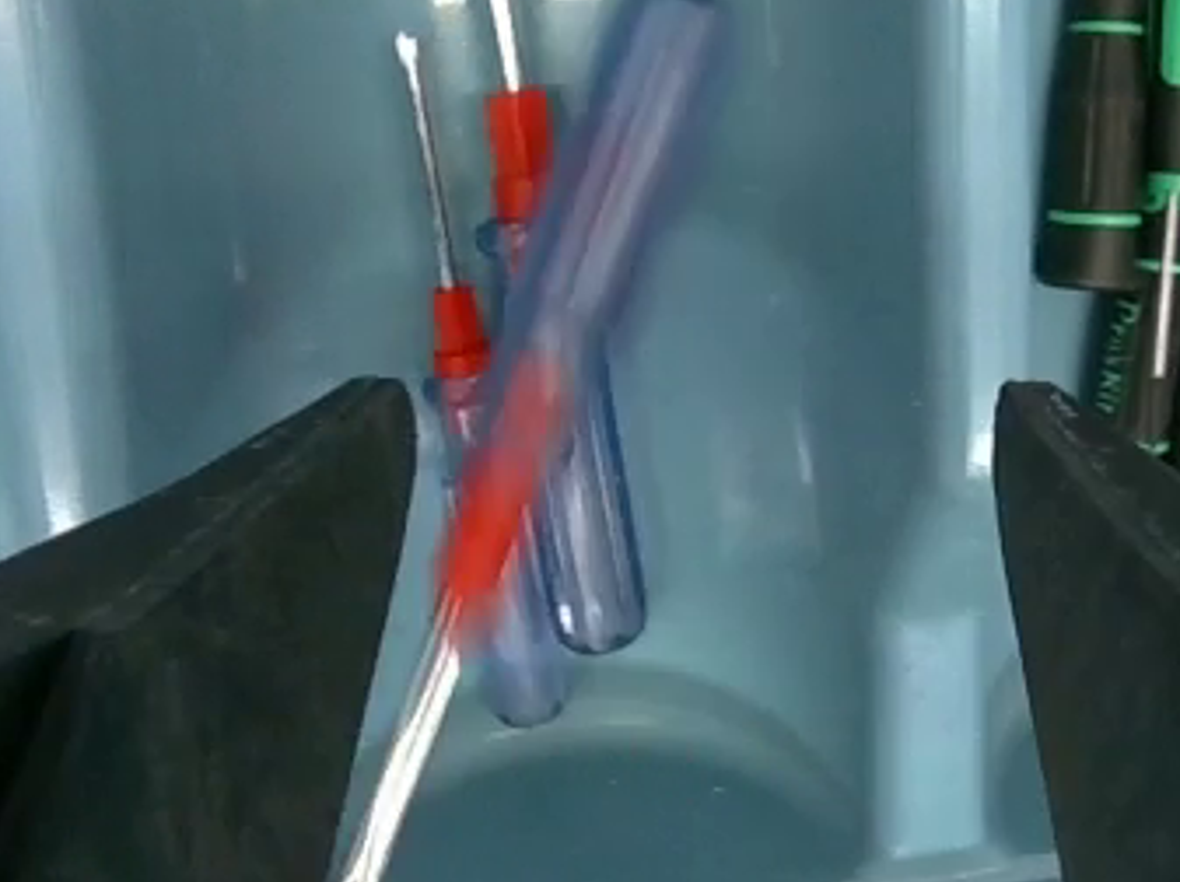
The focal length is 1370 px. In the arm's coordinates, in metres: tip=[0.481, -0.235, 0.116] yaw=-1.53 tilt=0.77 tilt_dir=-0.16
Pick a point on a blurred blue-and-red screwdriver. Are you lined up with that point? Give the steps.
Blurred blue-and-red screwdriver: pixel (558, 341)
Spot straight below the gripper: (623, 287)
Error right in the image ≈ -0.011 m
Error up in the image ≈ -0.009 m
Image right, in the arm's axes = (cos(yaw), sin(yaw)) = (cos(-1.53), sin(-1.53)) = (0.041, -0.999)
Image up, in the arm's axes = (-sin(yaw), cos(yaw)) = (0.999, 0.041)
Move = error right × image right + error up × image up = -0.011 × (0.041, -0.999) + (-0.009) × (0.999, 0.041) = (-0.009, 0.011) m
New position = tip + move = (0.481, -0.235) + (-0.009, 0.011) = (0.472, -0.224) m
Length of the move = √((-0.009)² + 0.011²) = 0.014 m
Lined up (within 0.02 m)? 0.014 < 0.02, so yes
